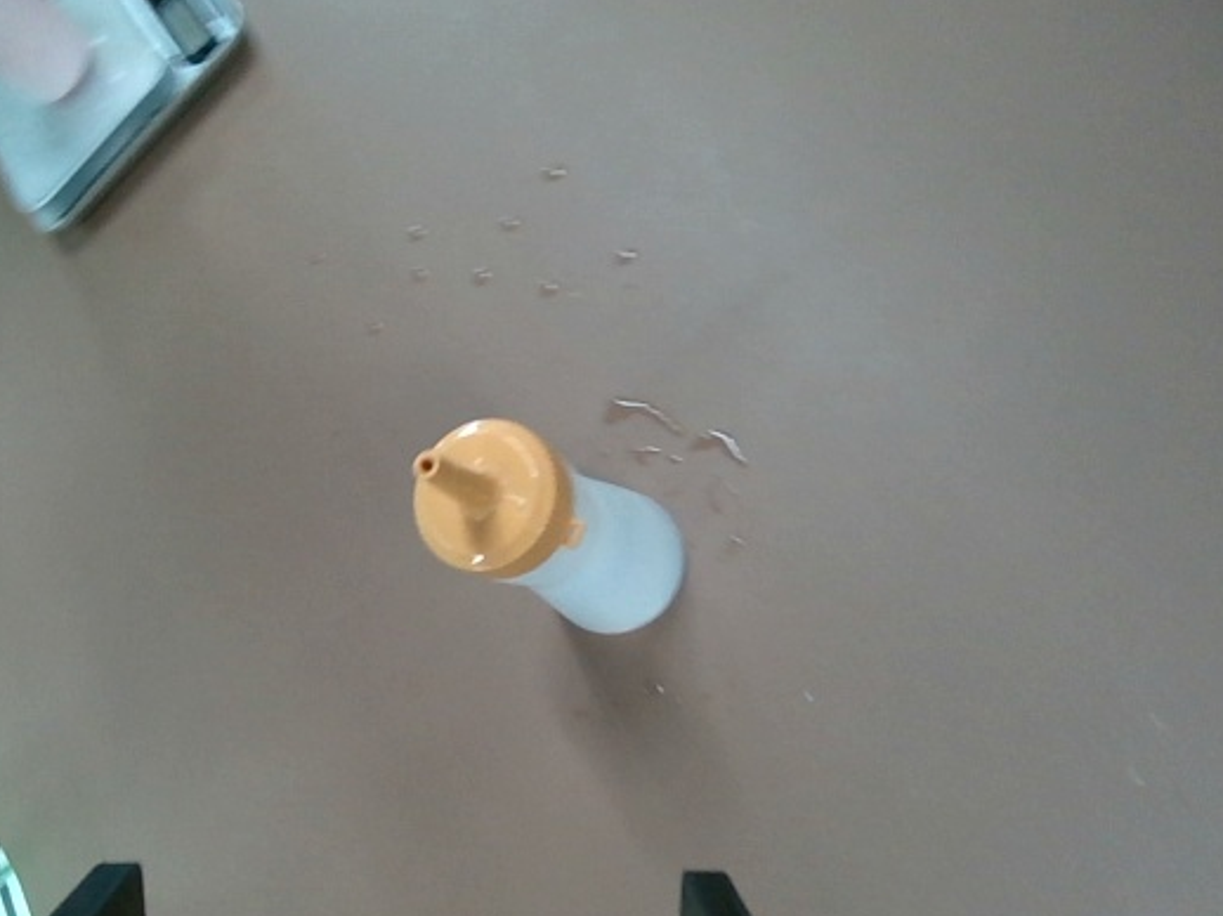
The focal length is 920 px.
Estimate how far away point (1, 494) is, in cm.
64.6
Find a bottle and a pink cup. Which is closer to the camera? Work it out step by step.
Bottle: pixel (508, 515), depth ≈ 30.0 cm
Pink cup: pixel (5, 31), depth ≈ 56.3 cm
Comparison: 30.0 < 56.3
Answer: bottle
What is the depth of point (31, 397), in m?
0.649
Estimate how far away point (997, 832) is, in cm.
36.6
